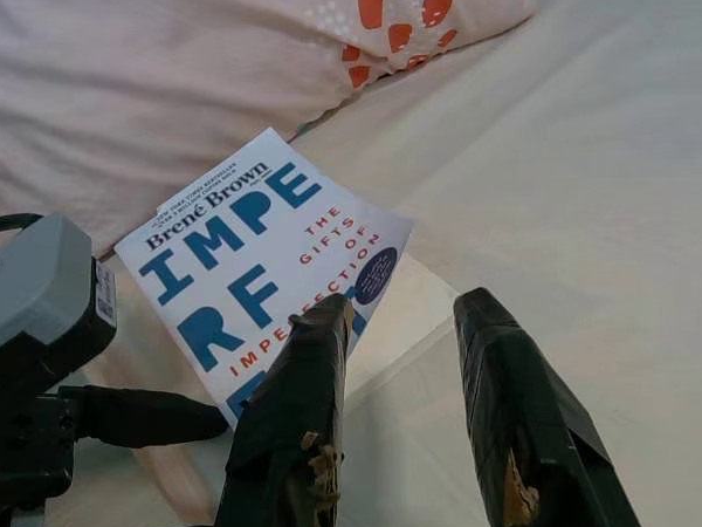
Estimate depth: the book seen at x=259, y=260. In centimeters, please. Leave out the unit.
28.7
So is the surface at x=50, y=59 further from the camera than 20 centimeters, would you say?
Yes
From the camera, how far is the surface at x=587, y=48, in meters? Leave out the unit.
0.497
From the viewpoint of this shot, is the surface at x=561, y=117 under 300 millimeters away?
No
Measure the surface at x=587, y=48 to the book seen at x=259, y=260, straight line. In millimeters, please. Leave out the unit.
435
